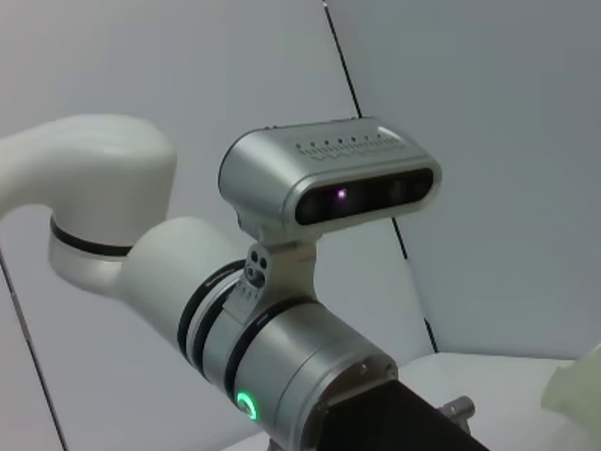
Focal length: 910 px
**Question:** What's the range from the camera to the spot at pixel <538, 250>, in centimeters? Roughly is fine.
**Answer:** 82 centimeters

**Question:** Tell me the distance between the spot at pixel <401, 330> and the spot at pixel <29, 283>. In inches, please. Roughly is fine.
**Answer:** 16 inches

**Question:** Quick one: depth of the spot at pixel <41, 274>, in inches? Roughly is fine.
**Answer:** 35 inches

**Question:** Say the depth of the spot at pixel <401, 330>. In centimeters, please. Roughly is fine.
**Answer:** 102 centimeters

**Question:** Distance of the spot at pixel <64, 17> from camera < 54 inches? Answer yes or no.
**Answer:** yes

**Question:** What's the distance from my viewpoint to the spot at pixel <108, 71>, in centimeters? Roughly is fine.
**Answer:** 92 centimeters

